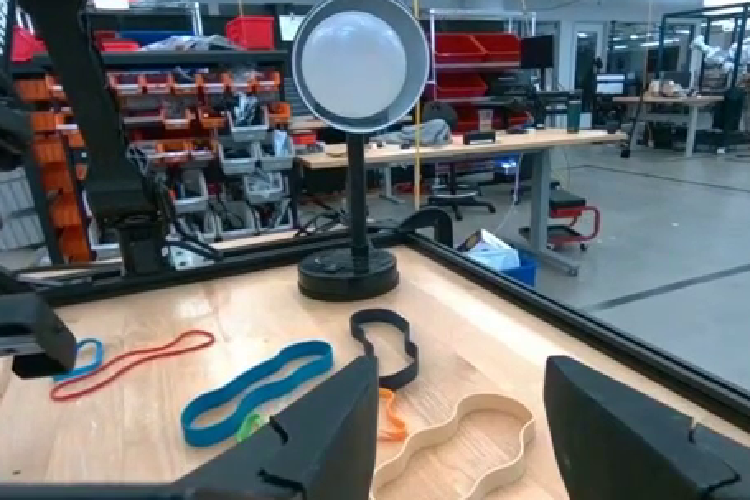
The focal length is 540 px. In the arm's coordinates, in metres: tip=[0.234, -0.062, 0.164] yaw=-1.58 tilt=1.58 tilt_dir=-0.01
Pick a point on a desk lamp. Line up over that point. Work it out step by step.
Desk lamp: at (360, 53)
Spot straight below the gripper: below the picture
Error right in the picture ≈ -0.051 m
Error up in the picture ≈ 0.419 m
Picture right, in the arm's axes = (cos(yaw), sin(yaw)) = (cos(-1.58), sin(-1.58)) = (-0.009, -1.000)
Picture up, in the arm's axes = (-sin(yaw), cos(yaw)) = (1.000, -0.009)
Move = error right × picture right + error up × picture up = -0.051 × (-0.009, -1.000) + 0.419 × (1.000, -0.009) = (0.419, 0.047) m
New position = tip + move = (0.234, -0.062) + (0.419, 0.047) = (0.653, -0.015) m
Distance to move = √(0.419² + 0.047²) = 0.422 m
Lined up before moving (within 0.02 m)? 0.422 ≥ 0.02, so no
